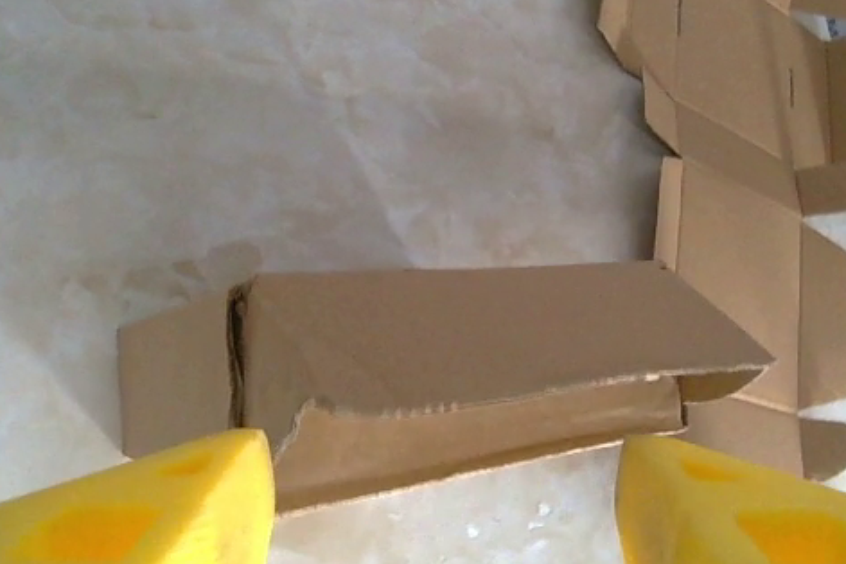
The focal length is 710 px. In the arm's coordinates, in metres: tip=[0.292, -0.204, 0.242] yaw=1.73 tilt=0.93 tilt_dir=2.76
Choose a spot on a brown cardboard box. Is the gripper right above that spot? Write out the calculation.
Brown cardboard box: pixel (385, 379)
Spot straight below the gripper: (108, 436)
Error right in the picture ≈ 0.020 m
Error up in the picture ≈ 0.015 m
Picture right, in the arm's axes = (cos(yaw), sin(yaw)) = (cos(1.73), sin(1.73)) = (-0.159, 0.987)
Picture up, in the arm's axes = (-sin(yaw), cos(yaw)) = (-0.987, -0.159)
Move = error right × picture right + error up × picture up = 0.020 × (-0.159, 0.987) + 0.015 × (-0.987, -0.159) = (-0.018, 0.017) m
Goal = tip + move = (0.292, -0.204) + (-0.018, 0.017) = (0.274, -0.187) m
Length of the move = √((-0.018)² + 0.017²) = 0.025 m
Lined up (within 0.02 m)? 0.025 ≥ 0.02, so no
